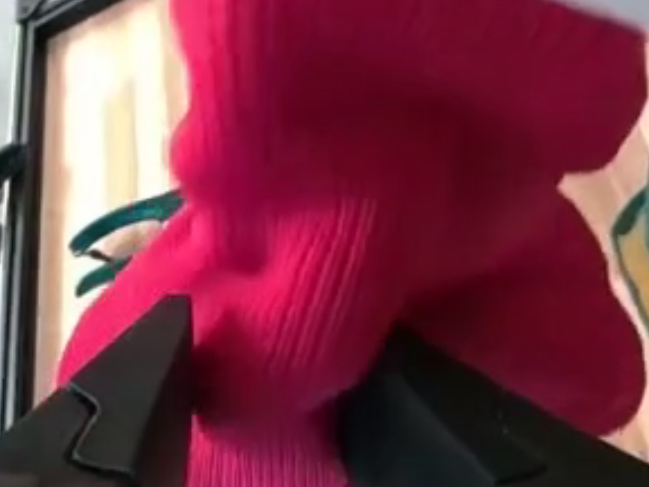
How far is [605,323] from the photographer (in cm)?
12.2

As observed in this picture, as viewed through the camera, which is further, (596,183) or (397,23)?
(596,183)

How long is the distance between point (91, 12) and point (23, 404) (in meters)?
0.36

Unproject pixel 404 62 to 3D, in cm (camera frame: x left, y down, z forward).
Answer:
(-0.9, -2.1, 8.5)

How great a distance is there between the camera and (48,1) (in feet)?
2.14

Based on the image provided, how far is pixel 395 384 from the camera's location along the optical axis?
8.2cm

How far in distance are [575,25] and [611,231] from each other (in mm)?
306

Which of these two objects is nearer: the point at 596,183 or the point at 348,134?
the point at 348,134

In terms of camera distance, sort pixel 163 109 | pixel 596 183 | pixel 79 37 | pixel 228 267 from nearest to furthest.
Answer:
pixel 228 267 < pixel 596 183 < pixel 163 109 < pixel 79 37

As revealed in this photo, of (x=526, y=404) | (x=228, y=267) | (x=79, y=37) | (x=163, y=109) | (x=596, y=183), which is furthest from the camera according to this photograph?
(x=79, y=37)

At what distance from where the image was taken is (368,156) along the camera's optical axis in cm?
8.9

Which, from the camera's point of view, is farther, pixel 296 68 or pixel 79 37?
pixel 79 37

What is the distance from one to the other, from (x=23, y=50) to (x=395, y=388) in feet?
2.17

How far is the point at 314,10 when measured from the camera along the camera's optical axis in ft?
0.26

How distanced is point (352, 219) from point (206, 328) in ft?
0.08

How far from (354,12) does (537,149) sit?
0.03m

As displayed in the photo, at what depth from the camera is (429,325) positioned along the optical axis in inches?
4.15

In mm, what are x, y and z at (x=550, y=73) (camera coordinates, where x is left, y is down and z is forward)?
(-25, -20, 88)

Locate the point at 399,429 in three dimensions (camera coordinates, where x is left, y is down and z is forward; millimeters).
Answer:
(-8, 20, 80)

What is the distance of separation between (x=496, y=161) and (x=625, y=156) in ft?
1.10

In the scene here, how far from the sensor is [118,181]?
55.1 centimetres

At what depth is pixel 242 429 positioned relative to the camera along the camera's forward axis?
0.318 feet

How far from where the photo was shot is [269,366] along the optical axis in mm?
91
